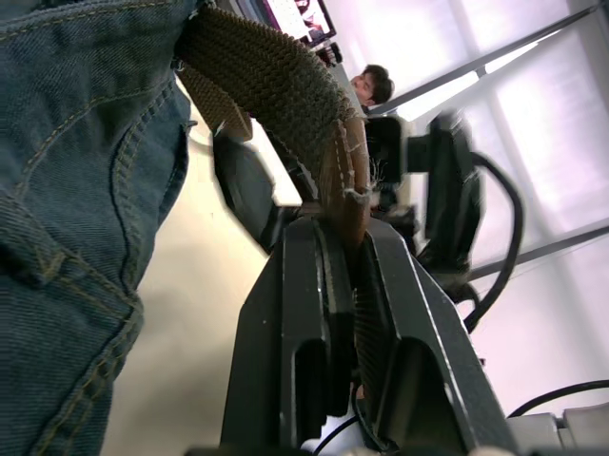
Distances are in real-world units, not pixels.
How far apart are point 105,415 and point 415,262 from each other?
13.6cm

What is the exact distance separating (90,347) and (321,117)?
0.117 meters

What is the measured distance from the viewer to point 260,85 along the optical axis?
0.102 m

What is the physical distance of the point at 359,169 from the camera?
75mm

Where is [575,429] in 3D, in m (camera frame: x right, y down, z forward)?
(0.213, 0.159, 0.291)

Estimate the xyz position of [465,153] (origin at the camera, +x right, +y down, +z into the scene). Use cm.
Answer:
(8.2, -3.7, 19.0)

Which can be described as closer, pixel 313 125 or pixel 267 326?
pixel 267 326

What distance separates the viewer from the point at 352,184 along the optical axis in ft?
0.242

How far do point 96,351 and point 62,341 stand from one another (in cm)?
1.6

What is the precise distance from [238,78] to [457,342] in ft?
0.284

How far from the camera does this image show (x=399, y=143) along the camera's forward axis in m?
0.215

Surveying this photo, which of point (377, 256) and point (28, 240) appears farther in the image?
point (28, 240)

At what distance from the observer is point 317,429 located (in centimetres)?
6.5

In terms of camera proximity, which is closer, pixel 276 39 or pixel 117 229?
pixel 276 39

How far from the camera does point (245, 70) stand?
103 millimetres

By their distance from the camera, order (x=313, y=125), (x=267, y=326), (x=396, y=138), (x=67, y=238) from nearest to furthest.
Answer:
(x=267, y=326)
(x=313, y=125)
(x=67, y=238)
(x=396, y=138)

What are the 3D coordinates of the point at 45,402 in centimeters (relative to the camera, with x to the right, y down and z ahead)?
(-8.1, 5.5, 11.6)

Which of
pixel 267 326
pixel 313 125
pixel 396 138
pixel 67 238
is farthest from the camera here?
pixel 396 138

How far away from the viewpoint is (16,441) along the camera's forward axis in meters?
0.106

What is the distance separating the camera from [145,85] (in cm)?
12.6

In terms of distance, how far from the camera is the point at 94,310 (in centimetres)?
14.0

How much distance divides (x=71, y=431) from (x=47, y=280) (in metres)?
0.051

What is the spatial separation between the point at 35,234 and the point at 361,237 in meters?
0.103
